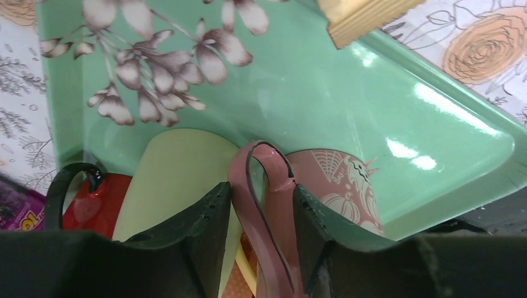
If you stood beside the camera facing the same way as the lens, which side is the green tray @ column 359, row 100 on, left or right?
right
If the green tray @ column 359, row 100 were pushed to the right in the image, would it end up nearer the photo's centre?
no
